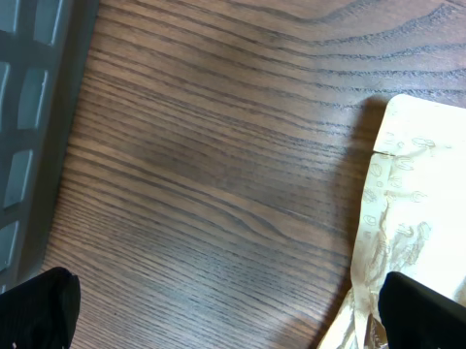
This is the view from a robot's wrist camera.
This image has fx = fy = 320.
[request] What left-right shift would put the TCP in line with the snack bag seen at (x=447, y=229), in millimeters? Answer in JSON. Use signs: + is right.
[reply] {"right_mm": 87}
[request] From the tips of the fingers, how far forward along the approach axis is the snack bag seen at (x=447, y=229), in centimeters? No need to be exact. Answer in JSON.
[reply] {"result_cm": 3}
